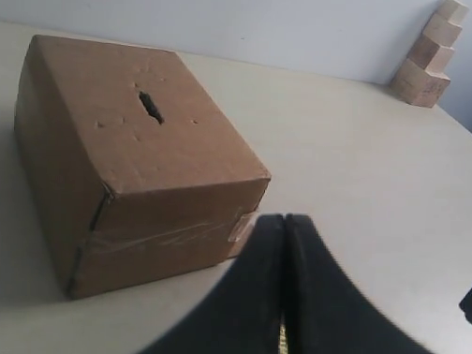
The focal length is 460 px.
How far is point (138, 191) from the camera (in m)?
0.286
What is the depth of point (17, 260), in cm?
32.9
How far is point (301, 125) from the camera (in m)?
0.702
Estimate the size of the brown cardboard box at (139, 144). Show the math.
Physical size ≈ 21.2 cm
Opposite edges: (114, 44), (172, 275)
Size in the image = √((172 - 114)² + (275 - 44)²) = 238 px
